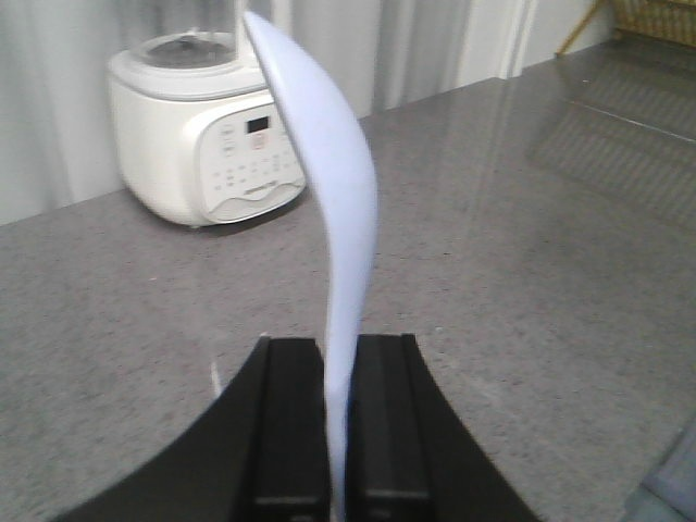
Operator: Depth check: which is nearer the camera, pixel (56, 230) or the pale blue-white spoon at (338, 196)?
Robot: pale blue-white spoon at (338, 196)
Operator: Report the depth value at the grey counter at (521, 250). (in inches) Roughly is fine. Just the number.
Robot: 25
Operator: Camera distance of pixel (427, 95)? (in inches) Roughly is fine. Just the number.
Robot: 41
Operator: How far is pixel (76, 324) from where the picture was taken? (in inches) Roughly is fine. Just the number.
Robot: 20
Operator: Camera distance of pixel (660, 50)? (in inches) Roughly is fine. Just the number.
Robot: 55
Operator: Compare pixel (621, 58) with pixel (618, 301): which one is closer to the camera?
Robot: pixel (618, 301)
